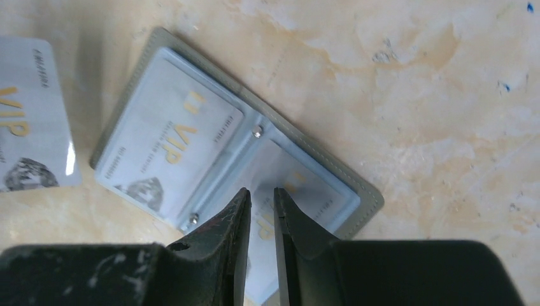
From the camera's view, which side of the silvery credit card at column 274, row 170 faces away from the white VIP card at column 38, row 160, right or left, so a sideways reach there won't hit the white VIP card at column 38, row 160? right
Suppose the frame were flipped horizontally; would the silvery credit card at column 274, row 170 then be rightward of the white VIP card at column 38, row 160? no
